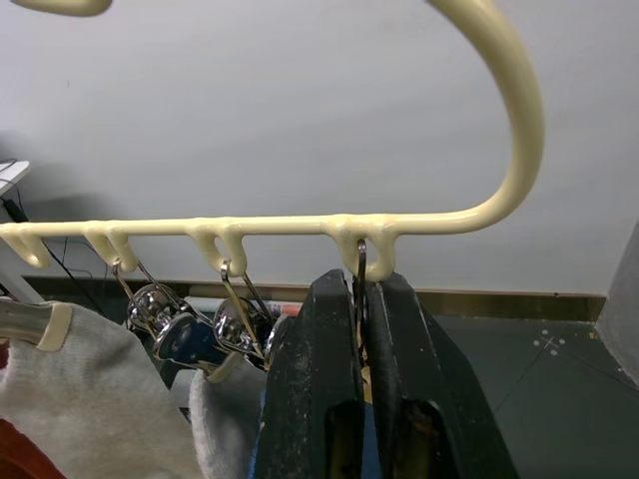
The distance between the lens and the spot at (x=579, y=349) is 0.954 m.
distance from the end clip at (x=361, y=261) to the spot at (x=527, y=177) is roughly 0.038 m
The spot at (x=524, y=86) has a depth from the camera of 0.068 m.
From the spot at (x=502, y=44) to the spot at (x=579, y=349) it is 1.126 m.
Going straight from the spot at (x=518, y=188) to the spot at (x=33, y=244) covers 0.143 m.
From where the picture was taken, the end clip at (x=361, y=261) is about 0.090 m away.
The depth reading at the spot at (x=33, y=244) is 0.127 m.
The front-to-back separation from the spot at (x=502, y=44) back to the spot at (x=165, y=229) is 0.040 m.
